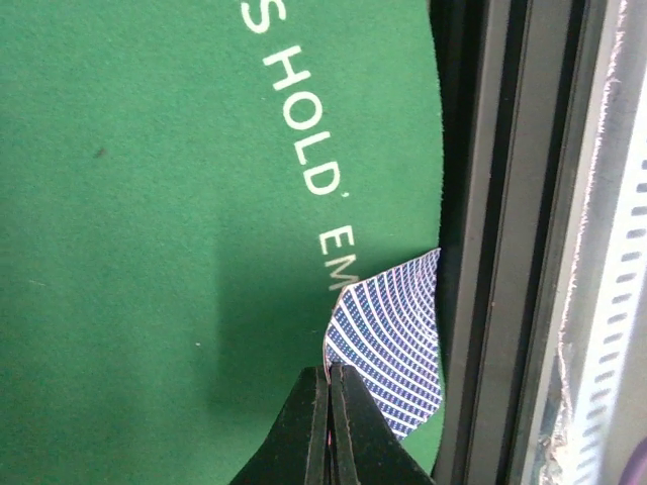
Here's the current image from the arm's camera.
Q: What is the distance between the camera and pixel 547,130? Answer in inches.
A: Maybe 5.8 in.
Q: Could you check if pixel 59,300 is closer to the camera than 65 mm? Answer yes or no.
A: no
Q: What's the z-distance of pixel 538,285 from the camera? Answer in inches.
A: About 6.6 in from the camera.
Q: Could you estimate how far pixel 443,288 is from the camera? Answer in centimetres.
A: Around 15.0 cm.
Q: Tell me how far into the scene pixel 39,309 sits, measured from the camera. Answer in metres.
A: The depth is 0.087 m.
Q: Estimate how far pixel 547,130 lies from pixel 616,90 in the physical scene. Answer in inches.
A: approx 1.6 in
